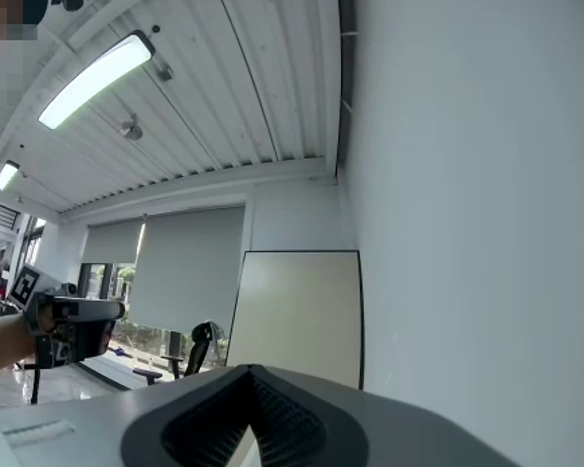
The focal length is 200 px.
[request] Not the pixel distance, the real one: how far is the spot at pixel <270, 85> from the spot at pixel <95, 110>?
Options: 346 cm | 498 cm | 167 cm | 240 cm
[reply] 167 cm
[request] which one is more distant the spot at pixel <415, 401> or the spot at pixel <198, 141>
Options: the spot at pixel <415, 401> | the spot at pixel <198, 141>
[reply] the spot at pixel <198, 141>
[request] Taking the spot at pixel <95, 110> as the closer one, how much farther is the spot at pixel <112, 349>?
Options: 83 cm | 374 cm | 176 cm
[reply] 83 cm
